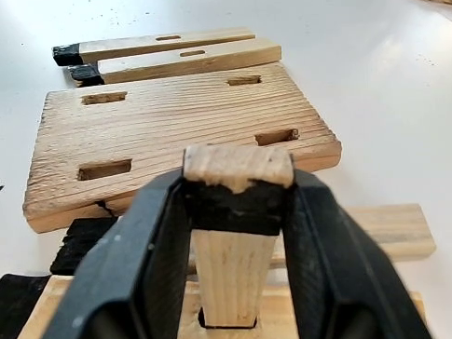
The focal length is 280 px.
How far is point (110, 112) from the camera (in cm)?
21.7
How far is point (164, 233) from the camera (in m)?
0.07
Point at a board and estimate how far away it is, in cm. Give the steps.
Location: (107, 138)
Opposite edges: (30, 165), (308, 103)
Size in pixels = sqrt((308 - 30)**2 + (165 - 103)**2) = 285 px
Physical size ~ 20.6 cm
Distance = focal length * physical size / size in pixels = 280 * 20.6 / 285 = 20.2 cm
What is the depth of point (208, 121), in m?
0.22
